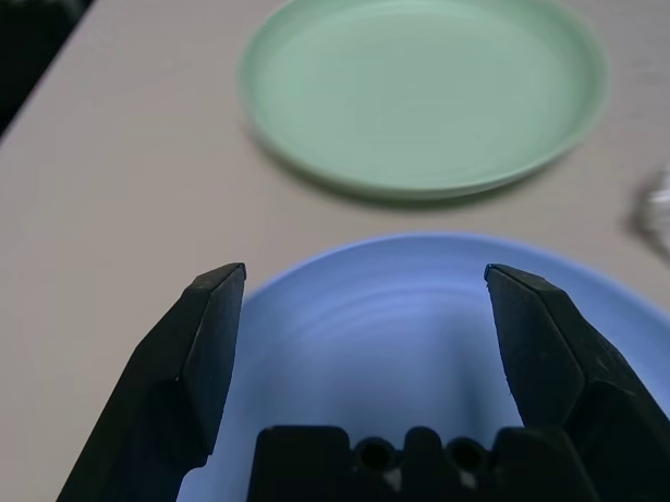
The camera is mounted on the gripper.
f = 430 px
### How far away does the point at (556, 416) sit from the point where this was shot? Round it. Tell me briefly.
Approximately 0.08 m.

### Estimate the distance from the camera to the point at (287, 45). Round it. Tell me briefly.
Maybe 0.27 m.

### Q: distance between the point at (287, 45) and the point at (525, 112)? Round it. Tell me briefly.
Approximately 0.15 m.

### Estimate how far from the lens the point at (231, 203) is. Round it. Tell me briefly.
Roughly 0.22 m.

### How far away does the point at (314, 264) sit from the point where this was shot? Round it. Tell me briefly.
Close to 0.17 m.

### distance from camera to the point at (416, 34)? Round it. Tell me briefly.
Maybe 0.27 m.

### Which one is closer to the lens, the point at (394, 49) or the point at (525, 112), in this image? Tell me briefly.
The point at (525, 112).

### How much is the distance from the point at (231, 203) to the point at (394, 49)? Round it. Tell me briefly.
Roughly 0.15 m.

